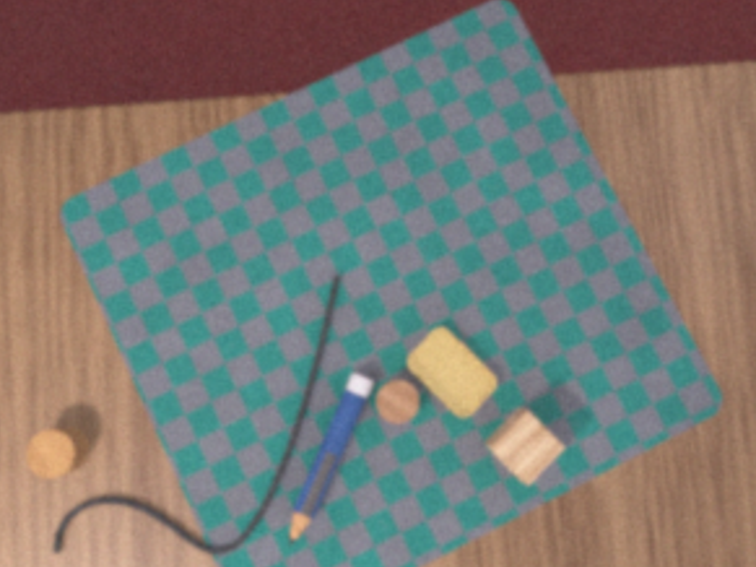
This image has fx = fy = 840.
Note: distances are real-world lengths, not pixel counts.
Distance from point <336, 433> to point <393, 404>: 50 millimetres
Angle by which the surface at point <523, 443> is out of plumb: 89°
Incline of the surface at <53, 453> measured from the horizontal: 0°
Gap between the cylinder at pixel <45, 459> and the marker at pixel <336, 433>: 171 millimetres
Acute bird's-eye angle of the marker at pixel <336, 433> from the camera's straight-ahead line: 26°
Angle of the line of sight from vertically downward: 6°
